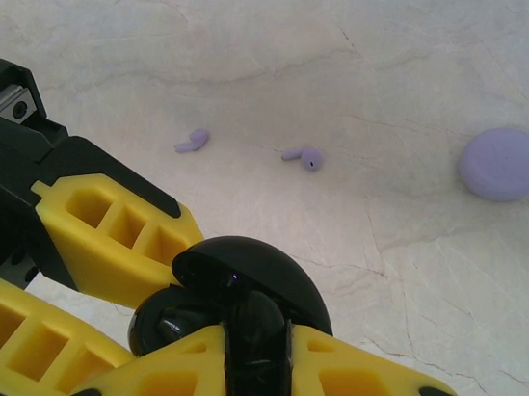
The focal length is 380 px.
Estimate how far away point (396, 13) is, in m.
0.314
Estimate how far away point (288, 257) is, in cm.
10.3
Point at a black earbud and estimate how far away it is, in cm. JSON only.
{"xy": [258, 343], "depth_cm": 8.6}
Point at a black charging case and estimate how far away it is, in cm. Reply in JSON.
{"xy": [162, 325], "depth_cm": 9.2}
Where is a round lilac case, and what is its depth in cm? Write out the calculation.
Position in the image: (502, 164)
Edge pixels: (485, 130), (519, 197)
Size in the image = √((519 − 485)² + (197 − 130)²) = 75 px
Physical size ≈ 4.9 cm
Depth = focal length × physical size / size in the image = 380 × 4.9 / 75 = 24.8 cm
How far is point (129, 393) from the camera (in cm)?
6.3
